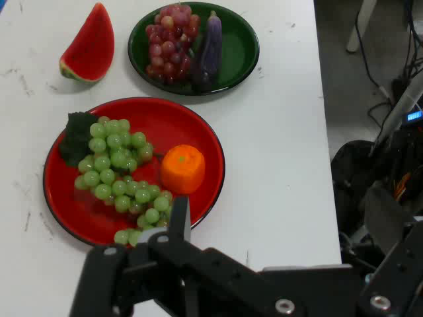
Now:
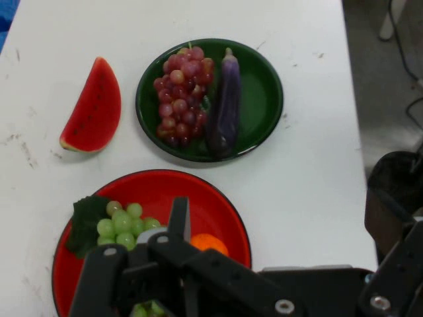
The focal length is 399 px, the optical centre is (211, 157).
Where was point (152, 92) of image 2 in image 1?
[143, 42]
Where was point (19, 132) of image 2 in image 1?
[18, 67]
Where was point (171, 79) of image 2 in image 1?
[162, 24]
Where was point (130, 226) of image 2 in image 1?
[120, 133]
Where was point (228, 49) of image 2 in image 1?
[213, 11]
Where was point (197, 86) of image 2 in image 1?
[184, 34]
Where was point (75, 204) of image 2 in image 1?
[69, 114]
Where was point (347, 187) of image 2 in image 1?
[310, 125]
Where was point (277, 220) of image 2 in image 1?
[249, 148]
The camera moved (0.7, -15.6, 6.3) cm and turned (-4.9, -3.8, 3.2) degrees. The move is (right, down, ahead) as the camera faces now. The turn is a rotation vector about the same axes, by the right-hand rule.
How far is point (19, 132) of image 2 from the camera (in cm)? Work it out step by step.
Match in image 1: (18, 67)
Lens distortion: small
With the camera's turn undone = (18, 67) rotated by (4.9, 3.8, -3.2) degrees = (40, 44)
Parallax in y = 44 - 132 = -88 px
Pixels from centre = 44 - 157 = -113 px
Depth = (focal length * move down - pixels from centre * move ahead) / parallax = (399 * (-15.6) - (-113) * 6.3) / (-88) = (-6224.4 - (-711.9)) / (-88) = -5512.5 / (-88) = 62.6 cm
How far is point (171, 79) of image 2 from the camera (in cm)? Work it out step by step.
Match in image 1: (162, 24)
Lens distortion: small
With the camera's turn undone = (162, 24) rotated by (4.9, 3.8, -3.2) degrees = (179, -12)
Parallax in y = -12 - 79 = -91 px
Pixels from centre = -12 - 157 = -169 px
Depth = (focal length * move down - pixels from centre * move ahead) / parallax = (399 * (-15.6) - (-169) * 6.3) / (-91) = (-6224.4 - (-1064.7)) / (-91) = -5159.7 / (-91) = 56.7 cm
